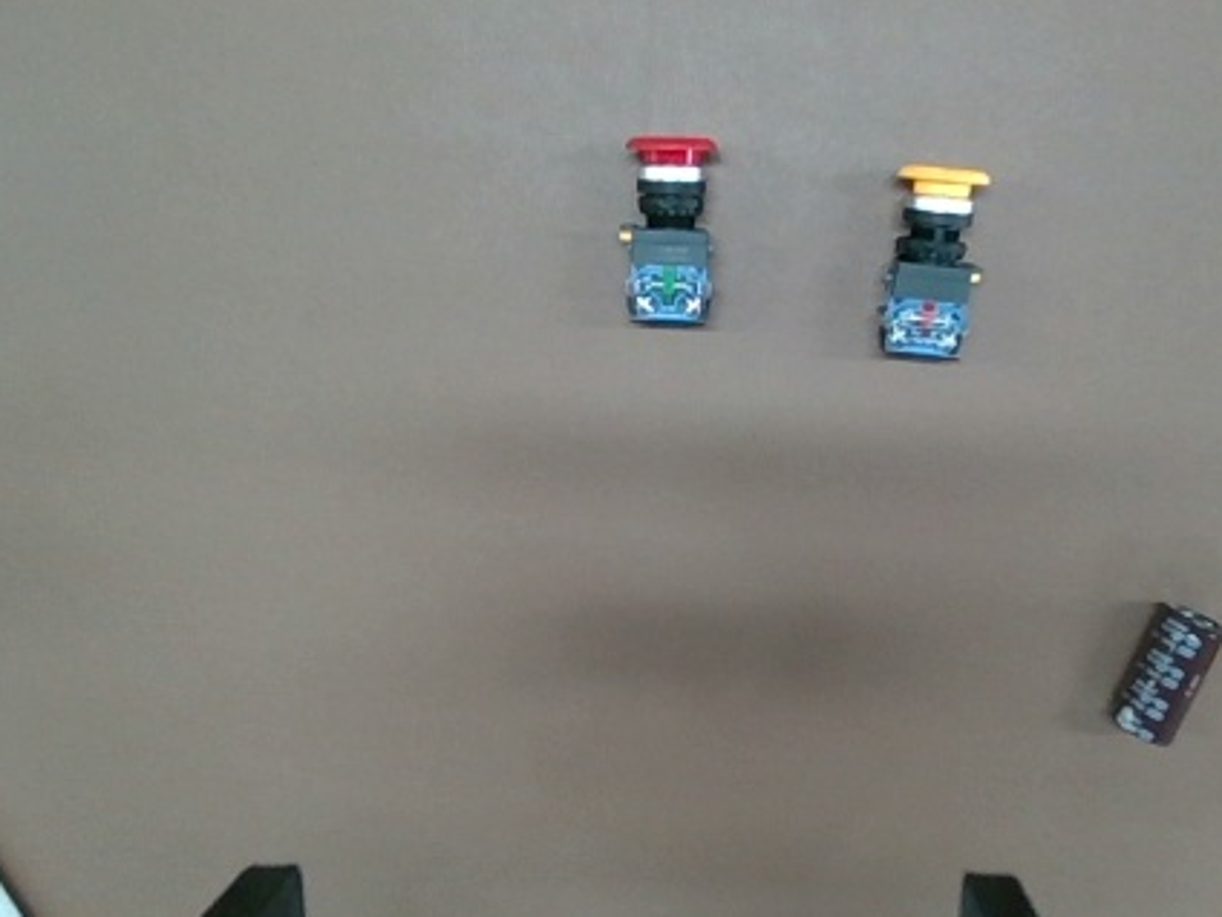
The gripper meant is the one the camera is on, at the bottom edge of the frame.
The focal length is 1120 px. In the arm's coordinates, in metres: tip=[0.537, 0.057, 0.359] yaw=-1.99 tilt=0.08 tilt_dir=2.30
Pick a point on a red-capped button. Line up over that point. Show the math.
Red-capped button: at (655, 151)
Where the gripper would land: (711, 474)
Error right in the picture ≈ -0.021 m
Error up in the picture ≈ 0.142 m
Picture right, in the arm's axes = (cos(yaw), sin(yaw)) = (cos(-1.99), sin(-1.99)) = (-0.407, -0.913)
Picture up, in the arm's axes = (-sin(yaw), cos(yaw)) = (0.913, -0.407)
Move = error right × picture right + error up × picture up = -0.021 × (-0.407, -0.913) + 0.142 × (0.913, -0.407) = (0.138, -0.039) m
Goal = tip + move = (0.537, 0.057) + (0.138, -0.039) = (0.675, 0.018) m
Length of the move = √(0.138² + (-0.039)²) = 0.143 m
Lined up before the move (within 0.02 m)? 0.143 ≥ 0.02, so no
